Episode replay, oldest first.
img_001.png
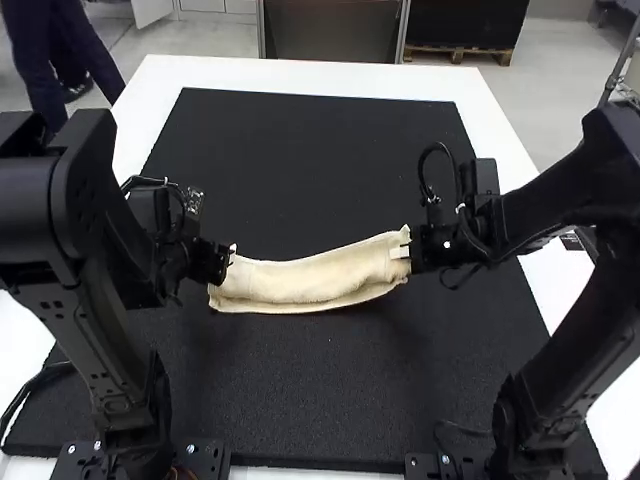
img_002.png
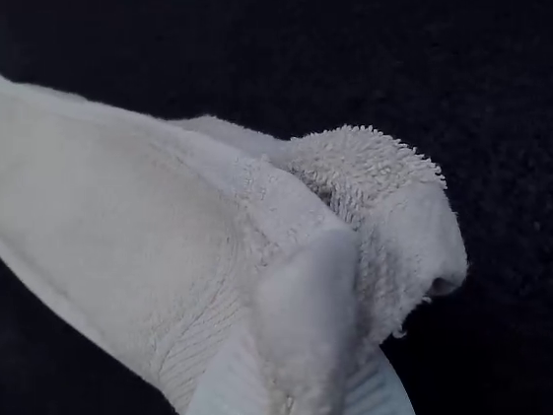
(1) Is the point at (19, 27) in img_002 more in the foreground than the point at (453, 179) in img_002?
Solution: nope
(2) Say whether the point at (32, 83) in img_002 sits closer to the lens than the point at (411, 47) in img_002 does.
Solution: nope
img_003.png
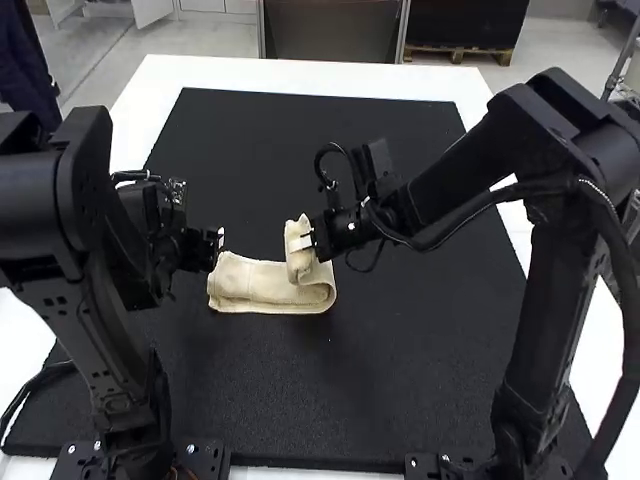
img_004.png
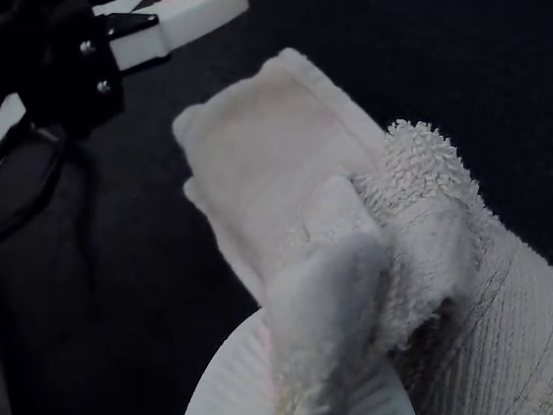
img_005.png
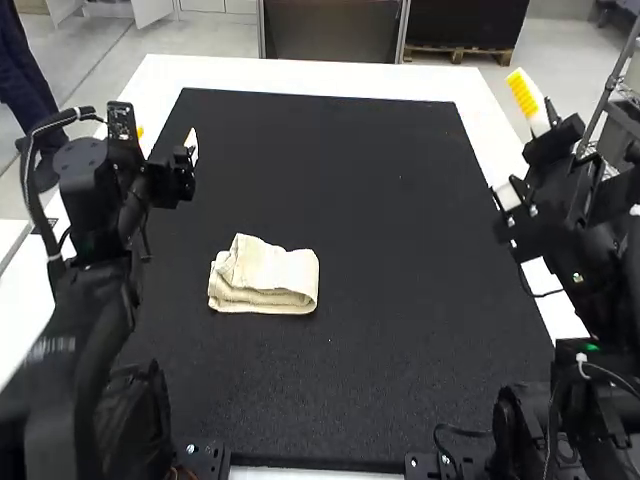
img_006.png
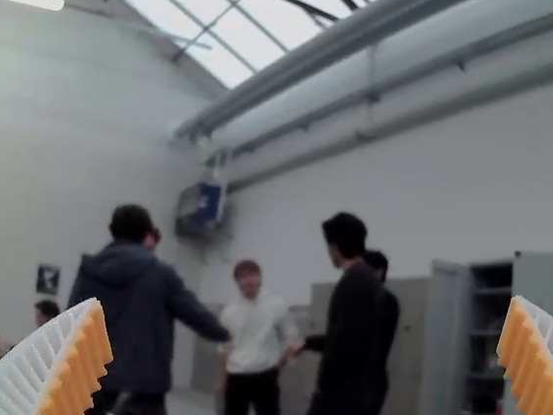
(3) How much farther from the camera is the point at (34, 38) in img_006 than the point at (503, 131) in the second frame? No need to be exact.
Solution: 5.88 m
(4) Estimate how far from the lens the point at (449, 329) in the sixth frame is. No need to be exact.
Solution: 4.18 m
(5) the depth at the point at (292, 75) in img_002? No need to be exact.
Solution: 0.23 m
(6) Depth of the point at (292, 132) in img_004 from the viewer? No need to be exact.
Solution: 0.23 m
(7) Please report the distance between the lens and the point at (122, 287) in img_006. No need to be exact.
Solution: 2.19 m
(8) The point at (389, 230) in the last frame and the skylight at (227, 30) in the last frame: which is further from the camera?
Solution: the skylight at (227, 30) in the last frame
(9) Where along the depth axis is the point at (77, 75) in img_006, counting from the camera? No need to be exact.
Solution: 6.58 m
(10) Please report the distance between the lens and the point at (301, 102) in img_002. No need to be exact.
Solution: 0.22 m
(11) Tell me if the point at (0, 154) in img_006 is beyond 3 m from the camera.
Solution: yep
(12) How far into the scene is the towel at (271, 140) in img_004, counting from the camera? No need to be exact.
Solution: 0.23 m
